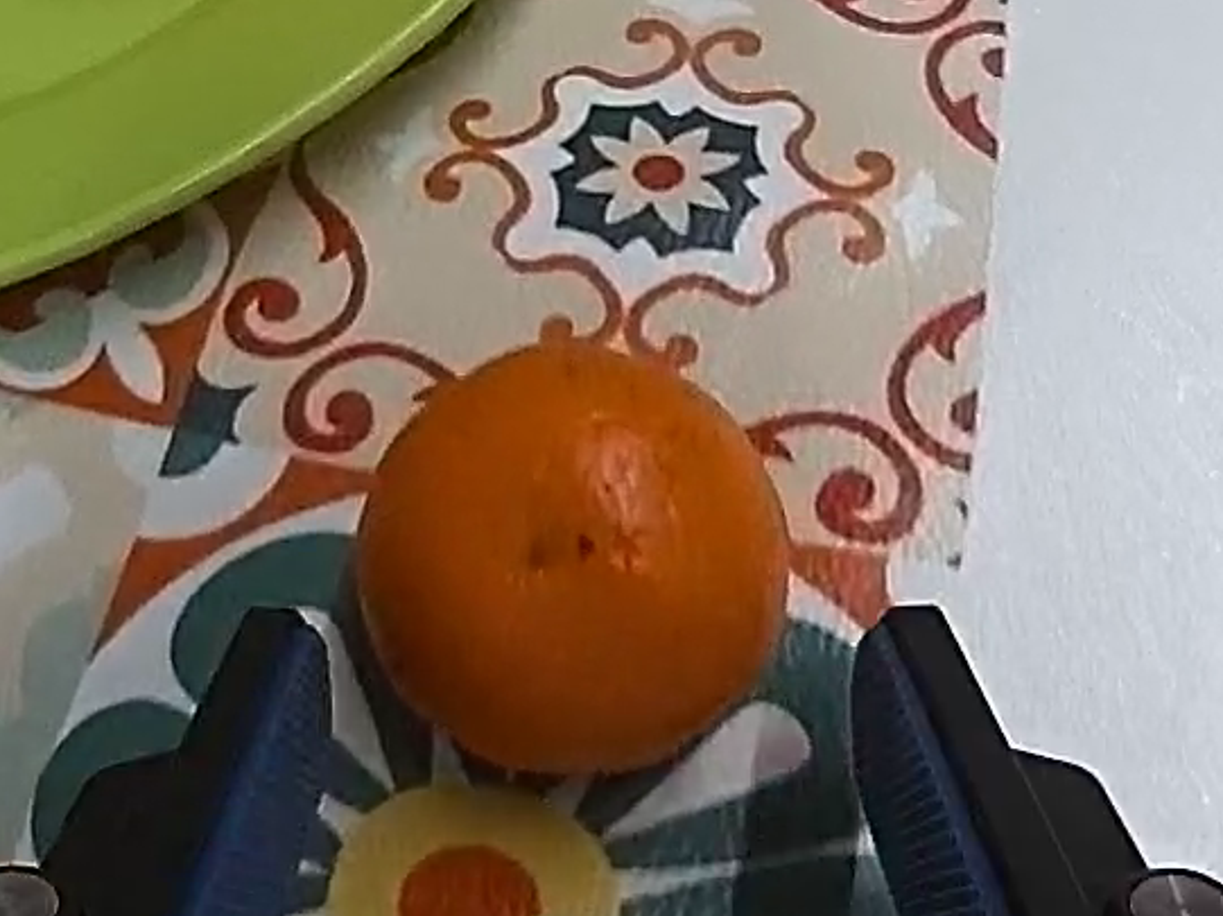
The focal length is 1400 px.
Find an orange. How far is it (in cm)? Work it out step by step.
Location: (573, 557)
Opposite edges: (396, 436), (748, 692)
Size in pixels = √((748 − 396)² + (692 − 436)²) = 435 px
Actual size ≈ 3.9 cm
Depth = focal length × actual size / size in pixels = 1400 × 3.9 / 435 = 12.6 cm
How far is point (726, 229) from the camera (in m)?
0.169
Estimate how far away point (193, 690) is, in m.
0.142
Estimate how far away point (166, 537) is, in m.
0.154
